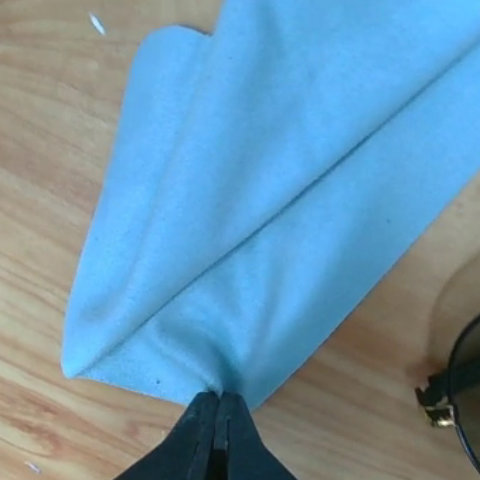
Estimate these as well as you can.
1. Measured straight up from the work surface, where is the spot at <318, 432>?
Relative to the work surface, the height of the spot at <318, 432> is 0 cm.
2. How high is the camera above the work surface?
The camera is 13 cm above the work surface.
